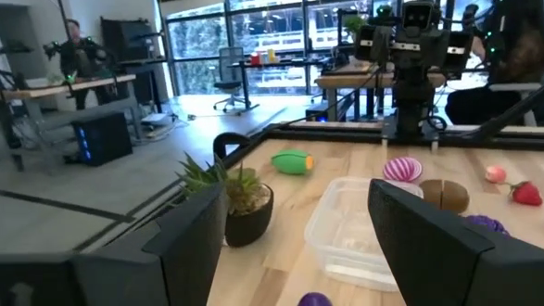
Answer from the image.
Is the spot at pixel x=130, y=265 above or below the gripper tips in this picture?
below
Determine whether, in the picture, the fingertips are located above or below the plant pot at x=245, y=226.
above
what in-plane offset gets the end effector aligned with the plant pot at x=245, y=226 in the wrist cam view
40 millimeters to the left, 171 millimeters down
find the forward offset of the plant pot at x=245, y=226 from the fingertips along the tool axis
220 millimeters
